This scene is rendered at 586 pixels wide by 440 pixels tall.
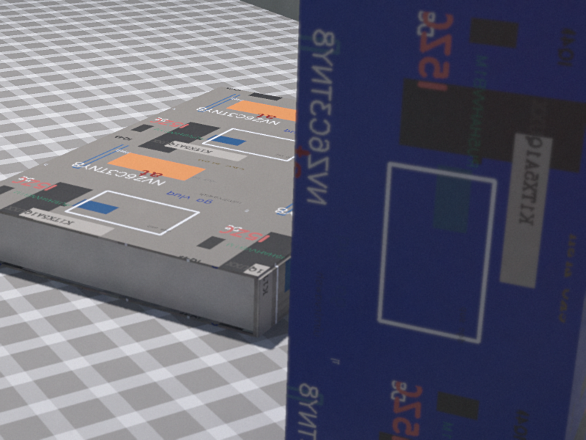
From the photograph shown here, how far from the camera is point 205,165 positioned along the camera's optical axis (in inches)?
19.85

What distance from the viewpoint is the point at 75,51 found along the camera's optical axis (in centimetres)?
77.1

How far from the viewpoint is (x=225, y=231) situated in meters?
0.437

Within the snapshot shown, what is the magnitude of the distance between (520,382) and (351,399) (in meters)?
0.043

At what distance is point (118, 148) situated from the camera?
0.521 metres

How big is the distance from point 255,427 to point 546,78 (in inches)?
6.17

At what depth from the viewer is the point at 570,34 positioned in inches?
9.50

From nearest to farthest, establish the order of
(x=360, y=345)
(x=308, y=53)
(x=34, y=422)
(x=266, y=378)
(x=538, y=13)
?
(x=538, y=13) → (x=308, y=53) → (x=360, y=345) → (x=34, y=422) → (x=266, y=378)

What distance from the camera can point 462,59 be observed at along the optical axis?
252 millimetres

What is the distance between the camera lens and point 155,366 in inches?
15.31

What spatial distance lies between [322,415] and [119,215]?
17.5 cm

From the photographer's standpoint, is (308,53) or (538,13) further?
(308,53)

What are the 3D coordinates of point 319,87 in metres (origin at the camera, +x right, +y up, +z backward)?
(0.006, 0.030, -0.267)

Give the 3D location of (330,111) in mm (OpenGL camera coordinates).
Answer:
(9, 25, -268)

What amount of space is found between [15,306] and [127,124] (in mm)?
220

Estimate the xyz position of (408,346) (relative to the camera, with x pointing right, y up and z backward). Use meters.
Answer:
(0.027, -0.030, -0.281)

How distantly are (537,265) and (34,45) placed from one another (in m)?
0.582

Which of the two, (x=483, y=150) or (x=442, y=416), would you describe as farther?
(x=442, y=416)

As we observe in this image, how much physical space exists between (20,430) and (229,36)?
513 millimetres

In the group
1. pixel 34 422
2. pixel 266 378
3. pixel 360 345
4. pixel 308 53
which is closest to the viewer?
pixel 308 53

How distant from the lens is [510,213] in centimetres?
25.9

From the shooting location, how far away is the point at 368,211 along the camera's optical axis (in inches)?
10.75

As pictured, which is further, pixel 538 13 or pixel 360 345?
pixel 360 345
